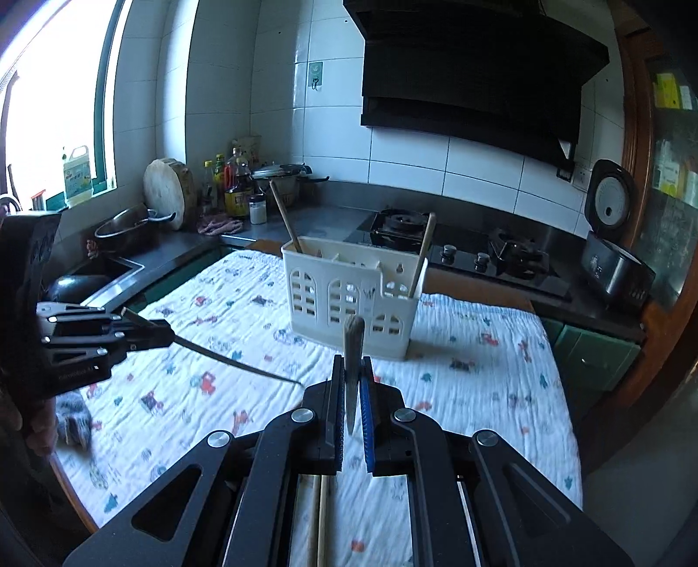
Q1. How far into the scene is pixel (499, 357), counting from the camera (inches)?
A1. approx. 15.4 in

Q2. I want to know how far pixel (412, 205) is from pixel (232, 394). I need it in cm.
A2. approx. 101.6 cm

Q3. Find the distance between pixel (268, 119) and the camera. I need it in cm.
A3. approx. 108.5 cm

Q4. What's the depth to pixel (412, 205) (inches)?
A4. approx. 42.3 in

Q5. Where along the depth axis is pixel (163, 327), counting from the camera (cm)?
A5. approx. 17.5 cm

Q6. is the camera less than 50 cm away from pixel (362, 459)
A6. yes

